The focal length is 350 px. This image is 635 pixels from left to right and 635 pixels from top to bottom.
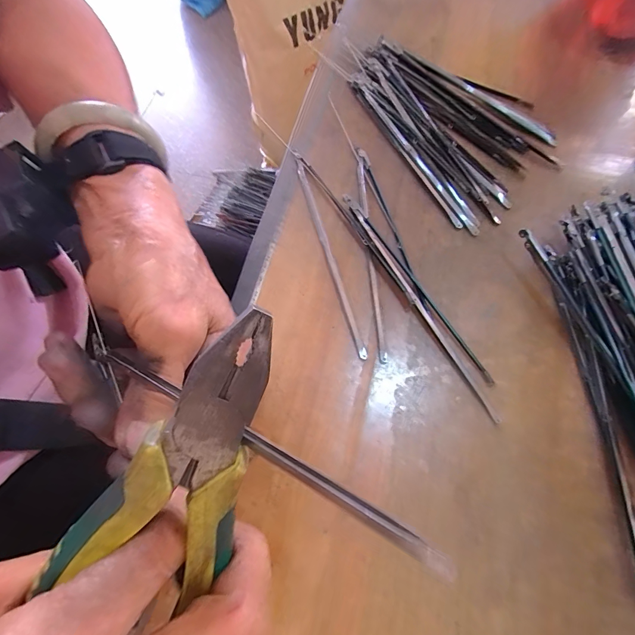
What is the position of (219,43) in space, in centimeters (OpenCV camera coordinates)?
(-37.4, -105.9, 136.8)

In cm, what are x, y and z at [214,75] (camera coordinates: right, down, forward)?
(-39.0, -92.9, 135.8)

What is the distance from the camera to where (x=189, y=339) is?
0.529 ft

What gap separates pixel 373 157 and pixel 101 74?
0.199 metres

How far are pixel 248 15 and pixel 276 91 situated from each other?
0.437 ft

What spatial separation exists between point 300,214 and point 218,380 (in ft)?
0.651

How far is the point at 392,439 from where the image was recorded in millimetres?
206

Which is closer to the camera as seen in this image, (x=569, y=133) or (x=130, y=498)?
(x=130, y=498)

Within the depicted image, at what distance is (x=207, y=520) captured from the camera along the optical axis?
0.104 m

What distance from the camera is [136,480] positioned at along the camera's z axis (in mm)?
98

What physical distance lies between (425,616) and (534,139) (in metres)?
0.364

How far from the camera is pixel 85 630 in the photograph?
8.5cm

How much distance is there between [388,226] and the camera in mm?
269

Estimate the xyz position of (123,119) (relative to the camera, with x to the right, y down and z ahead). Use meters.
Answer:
(-0.114, -0.117, 0.211)

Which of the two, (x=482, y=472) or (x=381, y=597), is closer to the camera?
(x=381, y=597)

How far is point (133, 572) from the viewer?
95 millimetres

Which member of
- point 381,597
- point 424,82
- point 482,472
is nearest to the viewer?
point 381,597

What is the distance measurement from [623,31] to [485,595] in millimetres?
514

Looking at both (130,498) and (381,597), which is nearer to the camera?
(130,498)

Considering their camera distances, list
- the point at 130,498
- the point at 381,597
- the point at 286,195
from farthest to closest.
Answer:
the point at 286,195 → the point at 381,597 → the point at 130,498

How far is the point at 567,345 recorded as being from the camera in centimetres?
22.9

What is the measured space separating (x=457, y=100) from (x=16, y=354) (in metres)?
0.406

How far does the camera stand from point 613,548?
0.183 m
